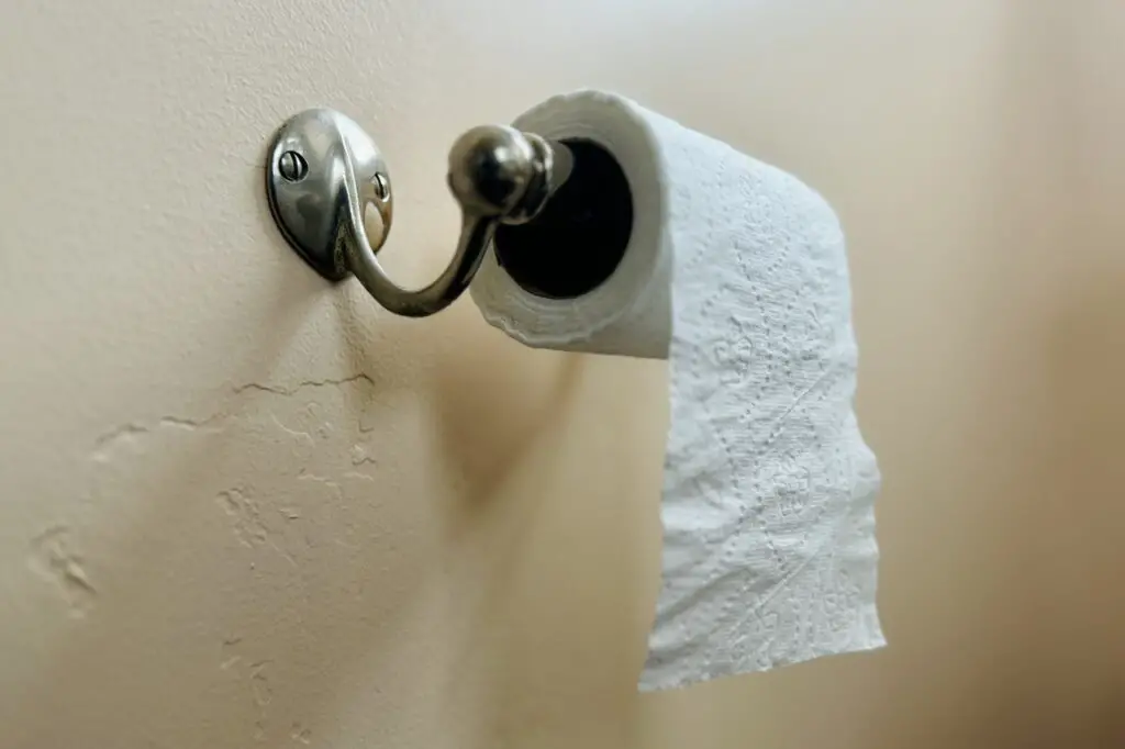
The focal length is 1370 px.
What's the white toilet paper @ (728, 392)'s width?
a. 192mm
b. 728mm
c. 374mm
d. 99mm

d. 99mm

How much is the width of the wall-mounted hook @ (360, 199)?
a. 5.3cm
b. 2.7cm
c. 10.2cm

a. 5.3cm

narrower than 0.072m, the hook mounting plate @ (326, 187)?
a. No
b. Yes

b. Yes

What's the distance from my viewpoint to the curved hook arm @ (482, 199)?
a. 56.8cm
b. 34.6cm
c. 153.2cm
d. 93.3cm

b. 34.6cm

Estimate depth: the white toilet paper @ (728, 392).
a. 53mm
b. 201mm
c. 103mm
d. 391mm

d. 391mm

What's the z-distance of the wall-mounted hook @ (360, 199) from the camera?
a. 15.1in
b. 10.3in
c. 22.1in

a. 15.1in

